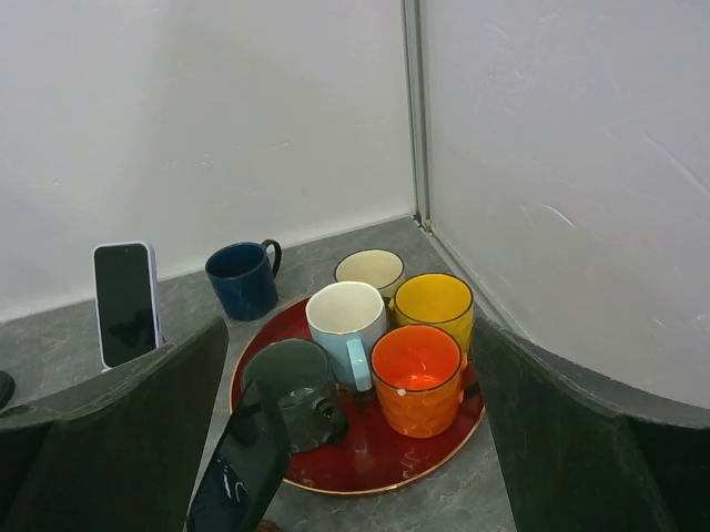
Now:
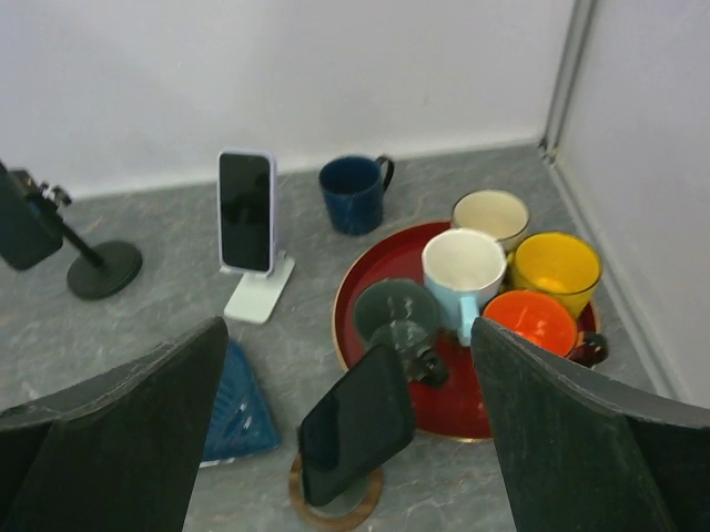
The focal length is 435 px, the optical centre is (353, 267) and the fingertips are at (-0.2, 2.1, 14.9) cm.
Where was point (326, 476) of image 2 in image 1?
out of view
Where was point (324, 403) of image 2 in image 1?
[211, 469]
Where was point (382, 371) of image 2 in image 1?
[256, 404]
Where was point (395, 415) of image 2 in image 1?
[271, 441]
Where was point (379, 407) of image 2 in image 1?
[258, 441]
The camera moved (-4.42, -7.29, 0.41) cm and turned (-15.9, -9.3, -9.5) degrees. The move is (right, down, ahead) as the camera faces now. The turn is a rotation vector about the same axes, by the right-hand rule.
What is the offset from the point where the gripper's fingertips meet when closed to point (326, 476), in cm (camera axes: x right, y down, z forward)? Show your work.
Match in image 1: out of view, so can't triangulate
Depth by eye ~ 33.8 cm
Right of the camera ~ -2.1 cm
Down from the camera ~ 16.4 cm
From the fingertips = (right, down, depth) - fingertips = (-2.1, 16.4, 33.8) - (-0.2, 2.1, 14.9) = (-1.9, 14.3, 18.9) cm
Between the fingers? no
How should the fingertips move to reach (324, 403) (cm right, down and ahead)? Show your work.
Match in image 1: (211, 469)
Lens distortion: small
Corrected for the turn = (211, 469) rotated by (15.9, 9.3, 9.5) degrees = (275, 314)
Parallax in y = 314 - 403 = -89 px
Pixels from centre = 314 - 267 = 47 px
Depth = (focal length * move down - pixels from centre * move ahead) / parallax = (435 * (-7.29) - 47 * 0.41) / (-89) = (-3171.15 - 19.27) / (-89) = -3190.42 / (-89) = 35.8 cm
Right of the camera = (x - centre x) * depth / focal length = (324 - 353) * 35.8 / 435 = -2.4 cm
Down from the camera = (y - centre y) * depth / focal length = (403 - 267) * 35.8 / 435 = 11.2 cm
From the fingertips = (right, down, depth) - fingertips = (-2.4, 11.2, 35.8) - (-0.2, 2.1, 14.9) = (-2.2, 9.1, 20.9) cm
Between the fingers? no
